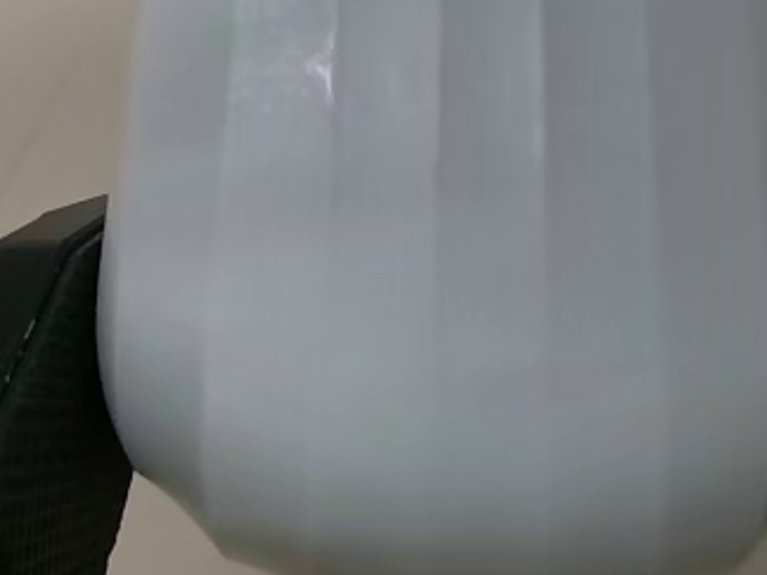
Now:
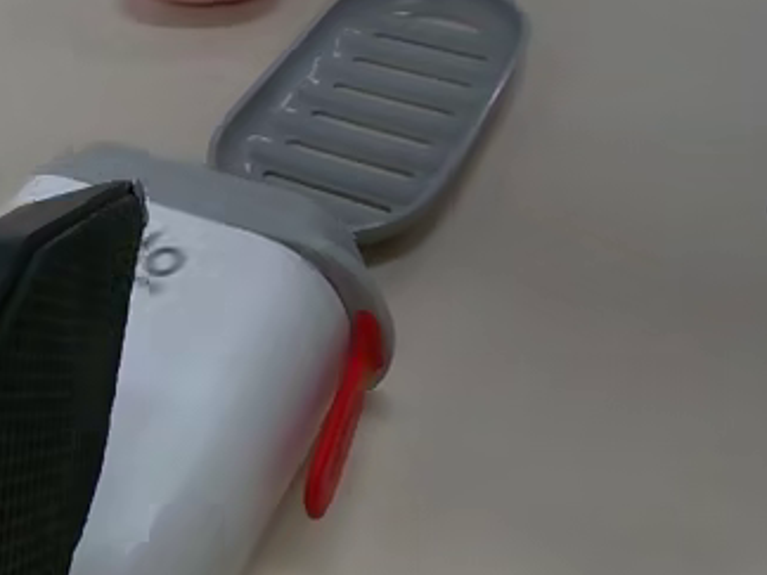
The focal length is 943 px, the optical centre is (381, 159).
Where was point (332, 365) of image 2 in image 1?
moved
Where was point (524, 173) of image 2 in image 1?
out of view
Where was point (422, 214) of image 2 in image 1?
out of view
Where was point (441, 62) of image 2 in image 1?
out of view
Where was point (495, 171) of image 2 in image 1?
out of view
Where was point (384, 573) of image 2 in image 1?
out of view
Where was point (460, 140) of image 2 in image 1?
out of view
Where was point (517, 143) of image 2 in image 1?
out of view
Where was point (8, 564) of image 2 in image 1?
on the gripper
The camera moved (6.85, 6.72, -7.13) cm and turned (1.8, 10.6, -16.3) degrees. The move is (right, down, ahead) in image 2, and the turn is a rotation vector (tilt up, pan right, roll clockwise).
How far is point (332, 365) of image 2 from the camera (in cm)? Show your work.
Match in image 1: it moved, so can't triangulate
Estimated depth ≈ 15.0 cm
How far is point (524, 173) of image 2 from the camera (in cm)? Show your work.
Match in image 1: out of view, so can't triangulate
Estimated depth ≈ 21.1 cm
